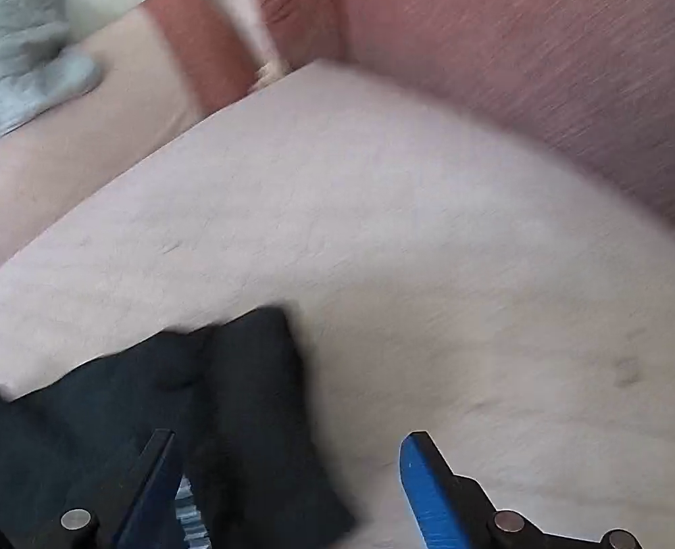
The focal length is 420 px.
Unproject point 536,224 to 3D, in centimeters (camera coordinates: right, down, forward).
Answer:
(12.7, -3.4, 24.4)

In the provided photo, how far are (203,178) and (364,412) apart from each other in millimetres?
300

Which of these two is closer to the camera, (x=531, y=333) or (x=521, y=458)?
(x=521, y=458)

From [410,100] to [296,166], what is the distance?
14.9 centimetres

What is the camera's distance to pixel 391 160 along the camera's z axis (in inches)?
12.94

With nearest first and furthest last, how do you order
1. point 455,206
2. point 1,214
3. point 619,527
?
point 619,527
point 455,206
point 1,214

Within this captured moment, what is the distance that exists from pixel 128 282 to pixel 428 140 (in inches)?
10.85

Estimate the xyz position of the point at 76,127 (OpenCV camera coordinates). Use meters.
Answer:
(-0.395, -0.244, 0.530)

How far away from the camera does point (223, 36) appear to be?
59.1 cm

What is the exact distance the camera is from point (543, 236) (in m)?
0.236

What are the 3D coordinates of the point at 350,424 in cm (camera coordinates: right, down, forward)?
(0.7, 6.9, 18.7)

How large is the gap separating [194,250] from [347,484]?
0.717ft

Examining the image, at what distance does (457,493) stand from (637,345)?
0.158 m

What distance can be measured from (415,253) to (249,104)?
381 millimetres

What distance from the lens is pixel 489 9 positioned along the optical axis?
32.6 centimetres

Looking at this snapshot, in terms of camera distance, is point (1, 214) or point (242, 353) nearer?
point (242, 353)

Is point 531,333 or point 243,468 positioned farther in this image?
point 531,333

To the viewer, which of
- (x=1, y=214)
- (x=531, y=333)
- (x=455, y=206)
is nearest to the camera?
(x=531, y=333)

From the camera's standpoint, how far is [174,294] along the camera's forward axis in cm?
28.2

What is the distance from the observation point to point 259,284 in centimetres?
26.5

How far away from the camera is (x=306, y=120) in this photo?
0.424 metres

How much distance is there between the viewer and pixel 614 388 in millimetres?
162

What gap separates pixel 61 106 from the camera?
0.507 m
